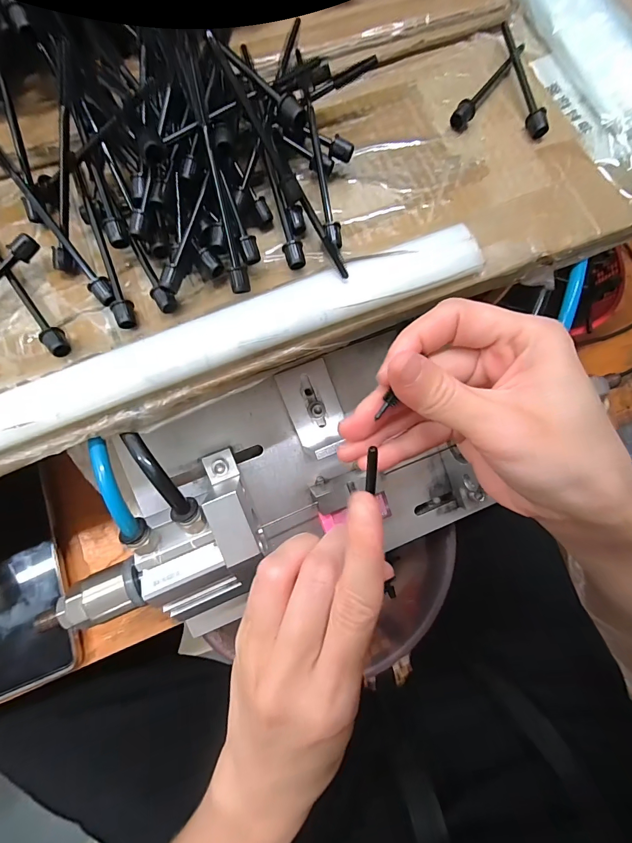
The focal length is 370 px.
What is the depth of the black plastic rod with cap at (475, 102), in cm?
22.1
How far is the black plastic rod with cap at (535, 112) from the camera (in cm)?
22.0
